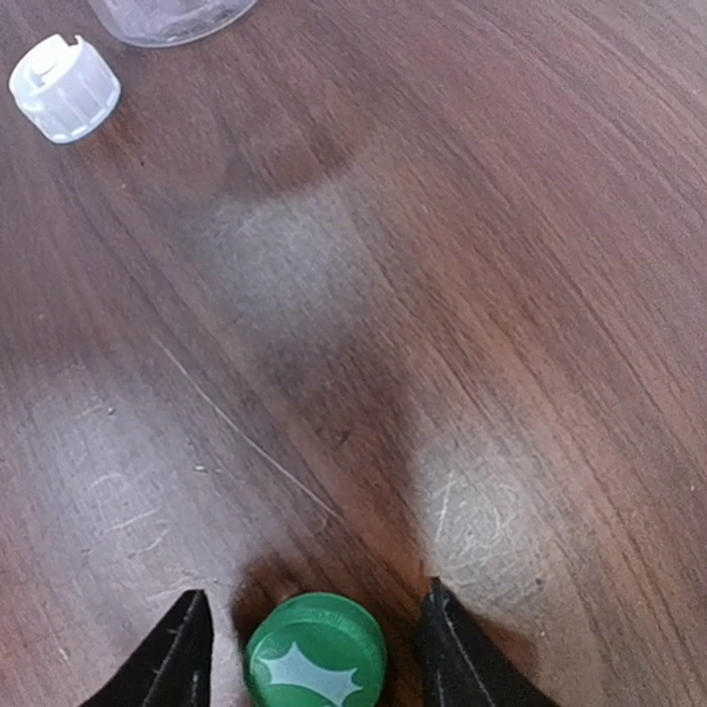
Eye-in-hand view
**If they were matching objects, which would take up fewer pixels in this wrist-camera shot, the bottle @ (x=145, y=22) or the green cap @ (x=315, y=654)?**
the bottle

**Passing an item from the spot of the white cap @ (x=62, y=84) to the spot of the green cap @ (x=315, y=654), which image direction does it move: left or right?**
right

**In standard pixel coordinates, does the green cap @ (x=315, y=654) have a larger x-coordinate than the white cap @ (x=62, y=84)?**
yes

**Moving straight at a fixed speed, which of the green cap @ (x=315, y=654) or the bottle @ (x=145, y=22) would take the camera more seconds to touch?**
the bottle

